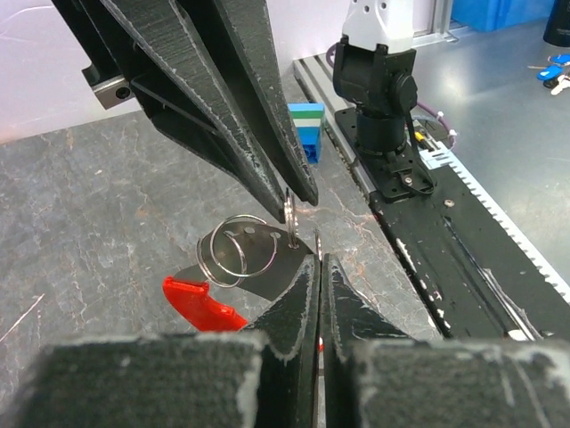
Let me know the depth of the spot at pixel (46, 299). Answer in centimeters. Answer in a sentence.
In camera coordinates, the spot at pixel (46, 299) has a depth of 43.3 cm.
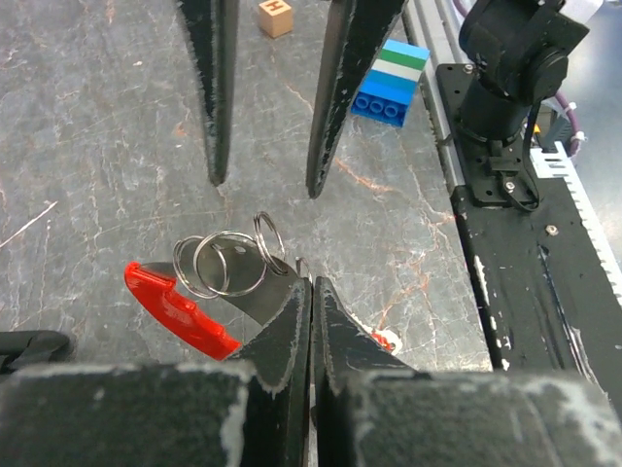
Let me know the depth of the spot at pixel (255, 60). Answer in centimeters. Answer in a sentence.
In camera coordinates, the spot at pixel (255, 60) has a depth of 49.9 cm.
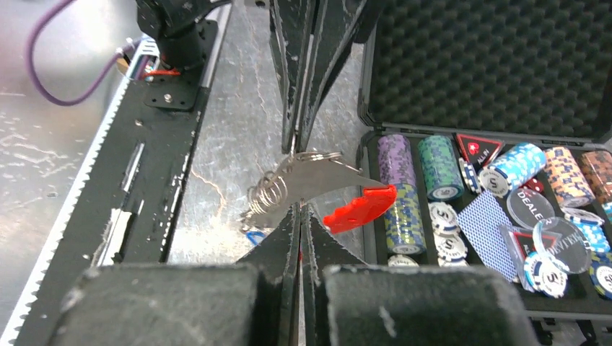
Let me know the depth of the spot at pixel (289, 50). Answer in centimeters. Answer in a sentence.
In camera coordinates, the spot at pixel (289, 50) has a depth of 14.2 cm.
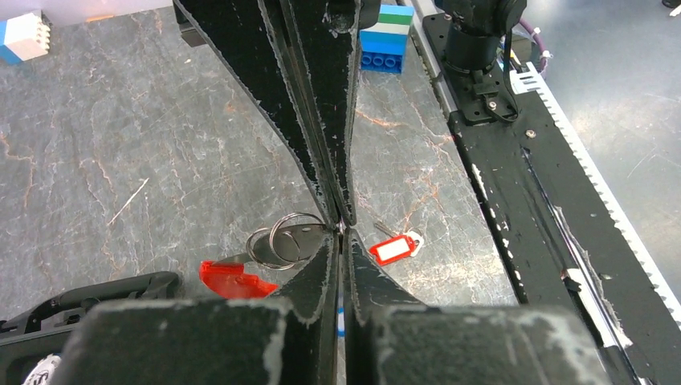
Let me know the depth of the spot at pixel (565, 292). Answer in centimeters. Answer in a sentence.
In camera coordinates, the spot at pixel (565, 292) has a depth of 32.0 cm.
